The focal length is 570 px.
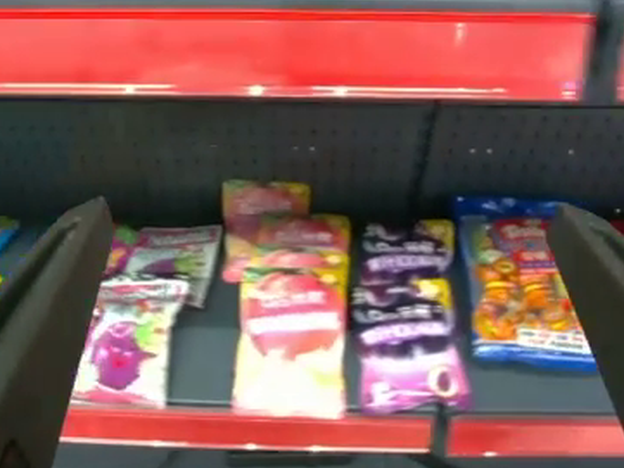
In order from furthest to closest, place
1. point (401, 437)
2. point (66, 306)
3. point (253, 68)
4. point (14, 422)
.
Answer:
point (401, 437)
point (253, 68)
point (66, 306)
point (14, 422)

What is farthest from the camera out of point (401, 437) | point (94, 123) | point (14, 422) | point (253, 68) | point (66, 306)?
point (94, 123)

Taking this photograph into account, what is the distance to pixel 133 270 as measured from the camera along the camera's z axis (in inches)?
26.45

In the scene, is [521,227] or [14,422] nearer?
[14,422]

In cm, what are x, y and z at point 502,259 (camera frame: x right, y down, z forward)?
(21.8, 3.1, 66.2)

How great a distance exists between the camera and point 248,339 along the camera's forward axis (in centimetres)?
60.6

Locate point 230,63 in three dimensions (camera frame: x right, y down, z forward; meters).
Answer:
(-0.039, -0.082, 0.272)

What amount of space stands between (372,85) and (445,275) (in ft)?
1.42

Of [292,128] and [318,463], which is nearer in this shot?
[292,128]

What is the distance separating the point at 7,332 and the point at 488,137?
664 mm

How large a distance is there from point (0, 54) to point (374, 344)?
45.0cm

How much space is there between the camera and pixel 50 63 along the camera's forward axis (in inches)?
10.72

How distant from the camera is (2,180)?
72.0 centimetres

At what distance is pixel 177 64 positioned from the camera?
10.70 inches

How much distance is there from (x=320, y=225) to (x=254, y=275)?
130mm

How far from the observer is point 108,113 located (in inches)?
25.87

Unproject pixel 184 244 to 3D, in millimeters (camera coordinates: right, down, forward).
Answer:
(-161, 14, 708)

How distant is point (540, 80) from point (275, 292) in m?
0.40

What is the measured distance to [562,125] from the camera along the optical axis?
2.215 feet

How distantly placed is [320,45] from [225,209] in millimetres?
486

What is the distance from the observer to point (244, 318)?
611 mm

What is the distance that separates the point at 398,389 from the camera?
0.57m

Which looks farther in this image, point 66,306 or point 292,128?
point 292,128
